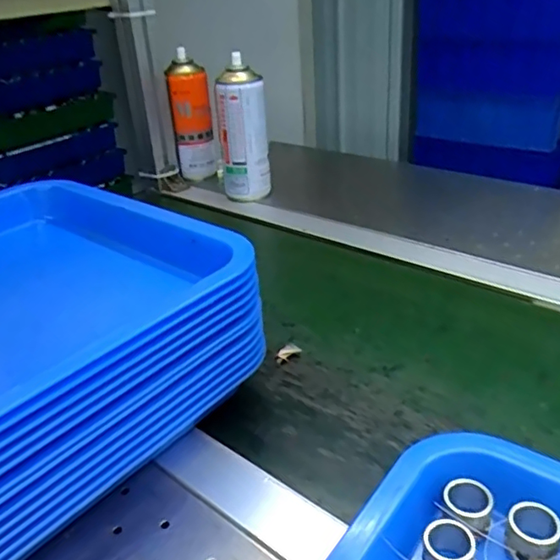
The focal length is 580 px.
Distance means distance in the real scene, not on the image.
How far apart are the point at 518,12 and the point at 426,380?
1462 millimetres

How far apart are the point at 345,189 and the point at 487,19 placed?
0.657 metres

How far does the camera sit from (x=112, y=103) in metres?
1.571

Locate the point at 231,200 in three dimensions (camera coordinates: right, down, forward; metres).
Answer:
(-0.065, -0.106, 0.771)

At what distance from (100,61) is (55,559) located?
151.3 centimetres

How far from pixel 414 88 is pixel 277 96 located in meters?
0.448

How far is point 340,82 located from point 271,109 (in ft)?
0.896

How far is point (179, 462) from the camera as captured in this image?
15.00 inches

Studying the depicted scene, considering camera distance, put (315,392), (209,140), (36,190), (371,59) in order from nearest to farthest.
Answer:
(315,392)
(36,190)
(209,140)
(371,59)

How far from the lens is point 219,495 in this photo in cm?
35.5

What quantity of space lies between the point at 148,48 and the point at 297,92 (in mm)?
1156

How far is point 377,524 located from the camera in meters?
0.288

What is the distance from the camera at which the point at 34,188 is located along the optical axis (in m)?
0.523

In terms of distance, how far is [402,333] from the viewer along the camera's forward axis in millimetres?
496

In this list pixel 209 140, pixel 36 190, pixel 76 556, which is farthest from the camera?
pixel 209 140

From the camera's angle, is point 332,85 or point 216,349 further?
point 332,85

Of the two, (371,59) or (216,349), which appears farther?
(371,59)

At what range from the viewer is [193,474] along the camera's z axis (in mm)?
371

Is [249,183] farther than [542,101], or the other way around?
[542,101]

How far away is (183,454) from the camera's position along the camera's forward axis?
0.386 m

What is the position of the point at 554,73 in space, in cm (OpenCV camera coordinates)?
(73.5, -55.4, 154.1)

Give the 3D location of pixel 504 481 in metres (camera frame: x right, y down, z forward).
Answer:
(0.121, 0.109, 0.311)

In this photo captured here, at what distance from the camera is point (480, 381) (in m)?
0.434
